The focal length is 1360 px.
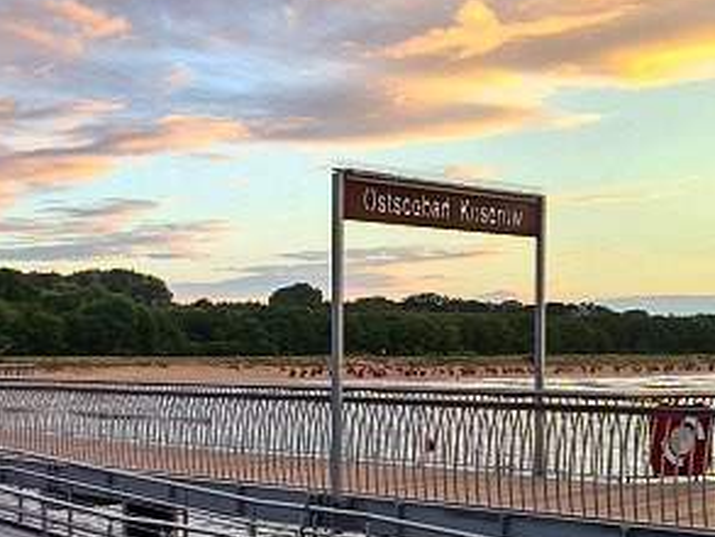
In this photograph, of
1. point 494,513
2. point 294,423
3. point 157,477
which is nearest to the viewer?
point 494,513

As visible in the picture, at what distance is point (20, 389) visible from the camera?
22.0 meters

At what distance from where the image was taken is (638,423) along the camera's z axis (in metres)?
15.3

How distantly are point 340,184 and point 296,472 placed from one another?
4081mm

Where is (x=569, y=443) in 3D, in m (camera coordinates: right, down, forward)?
(2.33, 1.95, 15.52)

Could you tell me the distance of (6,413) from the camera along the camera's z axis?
23.1 m

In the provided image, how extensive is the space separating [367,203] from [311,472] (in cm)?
346

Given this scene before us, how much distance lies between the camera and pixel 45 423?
22.5 meters

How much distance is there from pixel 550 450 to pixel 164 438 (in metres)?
6.87

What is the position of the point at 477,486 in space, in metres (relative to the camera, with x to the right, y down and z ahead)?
(1.26, 2.34, 14.77)

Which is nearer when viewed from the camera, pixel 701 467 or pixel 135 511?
pixel 701 467

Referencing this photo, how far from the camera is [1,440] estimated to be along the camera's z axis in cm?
2246

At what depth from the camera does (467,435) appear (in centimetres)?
1627

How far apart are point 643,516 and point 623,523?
869 mm

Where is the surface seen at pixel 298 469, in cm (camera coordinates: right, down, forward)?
(-74, 253, 1708)

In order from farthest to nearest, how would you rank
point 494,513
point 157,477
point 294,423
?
point 294,423 → point 157,477 → point 494,513

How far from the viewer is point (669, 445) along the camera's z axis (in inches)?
579

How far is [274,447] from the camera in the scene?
19166 millimetres

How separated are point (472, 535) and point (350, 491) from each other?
252 cm

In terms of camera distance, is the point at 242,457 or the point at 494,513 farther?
the point at 242,457

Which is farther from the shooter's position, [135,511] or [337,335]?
[135,511]

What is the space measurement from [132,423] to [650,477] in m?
9.68

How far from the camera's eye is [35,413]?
22410mm
